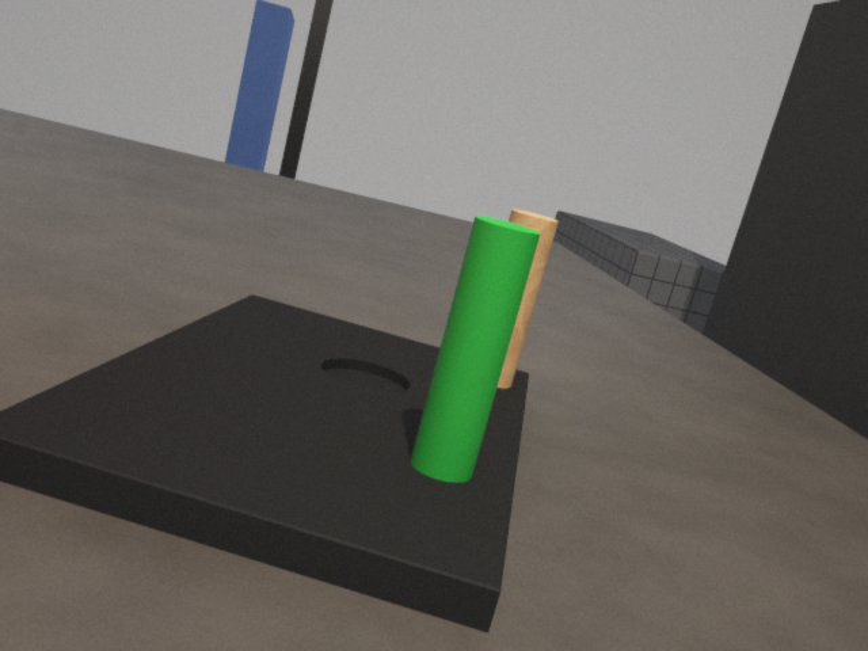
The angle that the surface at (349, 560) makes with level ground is 90 deg.
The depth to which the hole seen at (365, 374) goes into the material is 0.004 m.
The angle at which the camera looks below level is 13 deg.
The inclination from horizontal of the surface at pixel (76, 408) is 0 deg.
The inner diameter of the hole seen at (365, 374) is 0.032 m.
